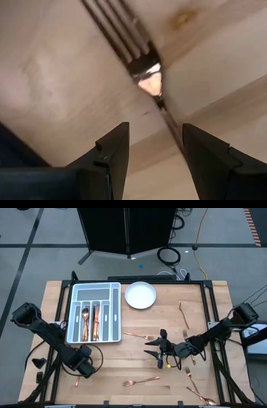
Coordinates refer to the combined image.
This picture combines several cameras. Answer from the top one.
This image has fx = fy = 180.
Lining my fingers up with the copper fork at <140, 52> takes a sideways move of 0.010 meters left.
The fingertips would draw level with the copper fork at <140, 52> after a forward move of 0.022 meters.
